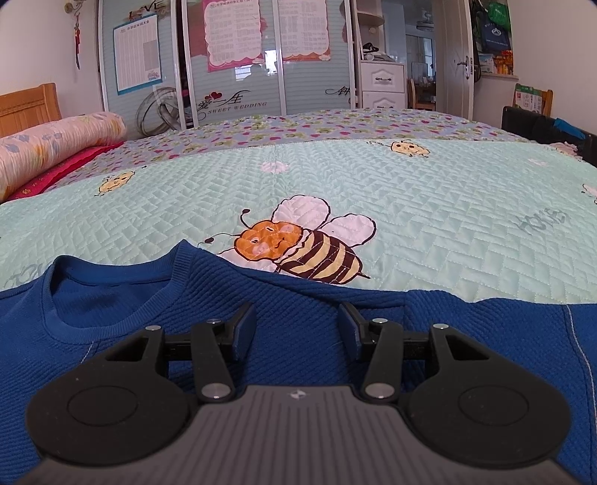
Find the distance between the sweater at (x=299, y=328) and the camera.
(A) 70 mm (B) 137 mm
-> B
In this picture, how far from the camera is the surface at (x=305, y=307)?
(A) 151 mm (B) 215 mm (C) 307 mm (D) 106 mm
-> A
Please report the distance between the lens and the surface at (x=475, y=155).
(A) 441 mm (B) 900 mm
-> A
